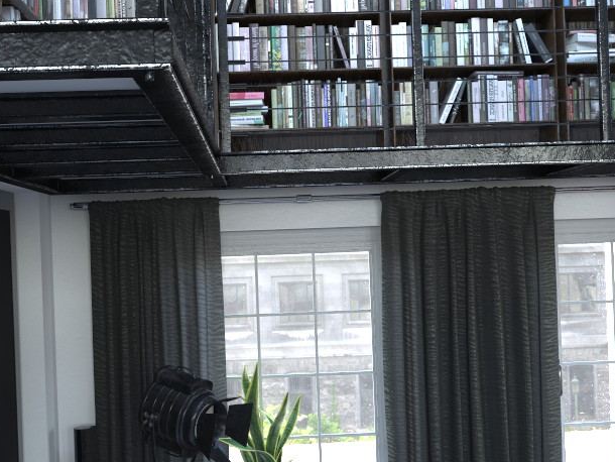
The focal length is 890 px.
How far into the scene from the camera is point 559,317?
198 inches

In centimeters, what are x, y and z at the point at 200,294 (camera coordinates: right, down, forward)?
(-57, 33, 472)

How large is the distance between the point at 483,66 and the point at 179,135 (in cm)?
247

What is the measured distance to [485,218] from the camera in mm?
4773

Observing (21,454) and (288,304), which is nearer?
(21,454)

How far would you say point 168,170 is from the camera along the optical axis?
387 cm

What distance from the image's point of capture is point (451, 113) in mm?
4663

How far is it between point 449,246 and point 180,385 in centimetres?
164

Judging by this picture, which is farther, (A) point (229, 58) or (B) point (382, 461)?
(B) point (382, 461)

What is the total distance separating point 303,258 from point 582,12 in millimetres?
1971

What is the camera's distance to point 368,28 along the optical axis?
4598 mm

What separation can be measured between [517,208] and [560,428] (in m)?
1.21

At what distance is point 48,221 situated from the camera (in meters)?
4.70

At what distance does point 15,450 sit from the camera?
170 inches

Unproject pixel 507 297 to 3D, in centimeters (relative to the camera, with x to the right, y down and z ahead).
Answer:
(107, 35, 478)

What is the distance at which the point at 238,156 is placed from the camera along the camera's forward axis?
153 inches

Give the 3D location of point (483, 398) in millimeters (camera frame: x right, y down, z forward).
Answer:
(943, 900, 4778)

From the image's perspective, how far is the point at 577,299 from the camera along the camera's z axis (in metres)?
5.05

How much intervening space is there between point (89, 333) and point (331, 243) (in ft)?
4.58

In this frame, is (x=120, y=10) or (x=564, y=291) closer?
(x=120, y=10)

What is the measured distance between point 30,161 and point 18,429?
167 cm
